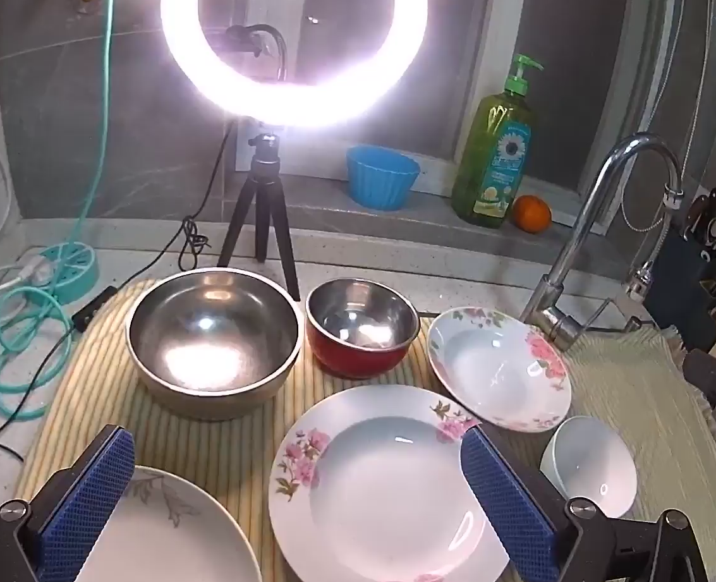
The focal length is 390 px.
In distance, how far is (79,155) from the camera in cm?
42.7

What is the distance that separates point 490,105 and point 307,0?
12.16 inches

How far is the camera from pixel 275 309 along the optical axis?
1.118ft

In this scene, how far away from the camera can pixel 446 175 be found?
2.170ft

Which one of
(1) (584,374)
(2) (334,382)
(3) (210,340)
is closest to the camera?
(3) (210,340)

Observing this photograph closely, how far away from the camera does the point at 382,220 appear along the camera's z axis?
56.7 cm

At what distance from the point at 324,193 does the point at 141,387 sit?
393 millimetres

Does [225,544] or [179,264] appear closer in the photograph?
[225,544]

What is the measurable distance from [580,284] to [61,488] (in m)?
0.80

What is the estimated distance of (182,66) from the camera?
29.4 cm

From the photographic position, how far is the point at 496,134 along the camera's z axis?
517 mm

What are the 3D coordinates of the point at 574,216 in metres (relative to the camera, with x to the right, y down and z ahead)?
(0.468, -0.162, 0.731)

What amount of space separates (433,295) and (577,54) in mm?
573

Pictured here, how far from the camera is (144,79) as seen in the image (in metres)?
0.39

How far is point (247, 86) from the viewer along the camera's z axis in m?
0.33

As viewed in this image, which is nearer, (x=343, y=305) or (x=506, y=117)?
(x=343, y=305)

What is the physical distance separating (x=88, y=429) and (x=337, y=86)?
40.3cm

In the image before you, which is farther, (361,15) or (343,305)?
(361,15)

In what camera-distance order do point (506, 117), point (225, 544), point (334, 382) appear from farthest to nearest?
point (506, 117), point (334, 382), point (225, 544)

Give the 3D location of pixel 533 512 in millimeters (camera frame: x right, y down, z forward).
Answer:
(40, 46, 68)

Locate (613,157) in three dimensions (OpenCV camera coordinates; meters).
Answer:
(0.310, -0.160, 0.372)

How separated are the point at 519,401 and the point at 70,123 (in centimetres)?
67.4

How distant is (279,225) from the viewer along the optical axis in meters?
0.44
